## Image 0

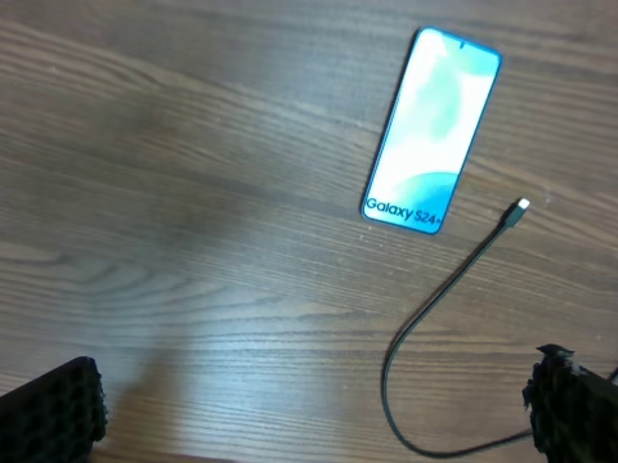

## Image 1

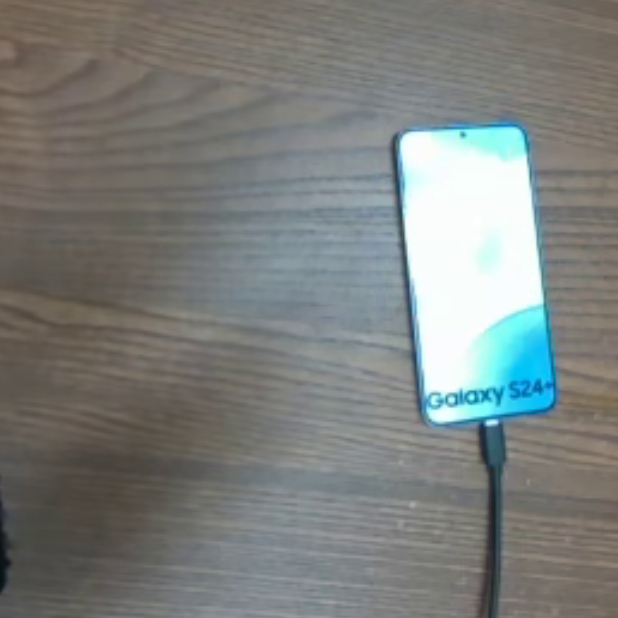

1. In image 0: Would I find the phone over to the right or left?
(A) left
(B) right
B
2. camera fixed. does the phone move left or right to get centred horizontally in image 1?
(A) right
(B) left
B
